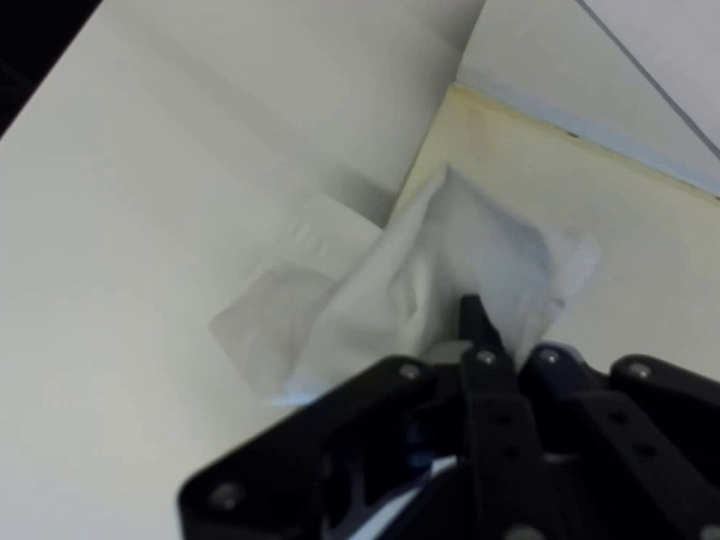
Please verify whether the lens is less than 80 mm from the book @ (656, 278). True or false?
false

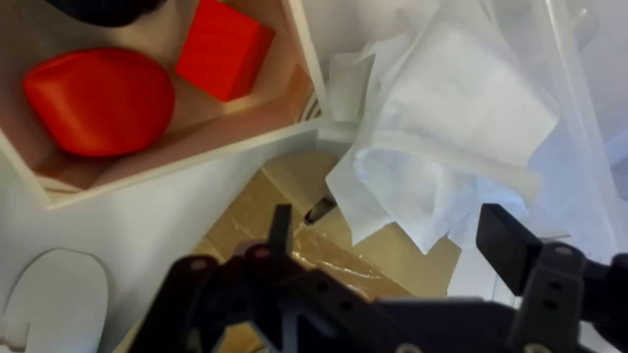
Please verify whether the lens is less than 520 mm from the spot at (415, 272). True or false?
true

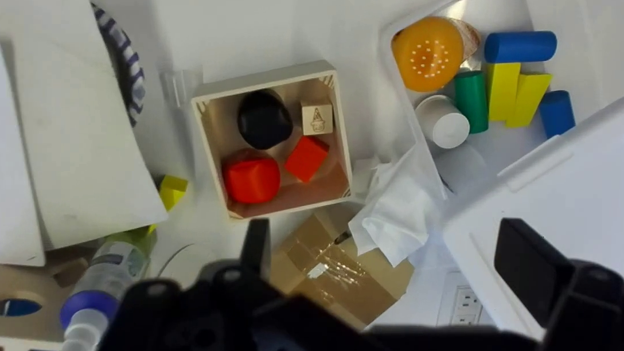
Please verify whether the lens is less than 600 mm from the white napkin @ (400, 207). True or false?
true

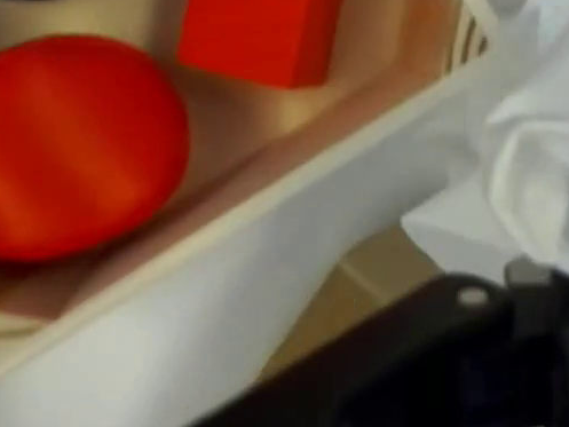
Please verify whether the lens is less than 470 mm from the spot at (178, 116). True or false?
true

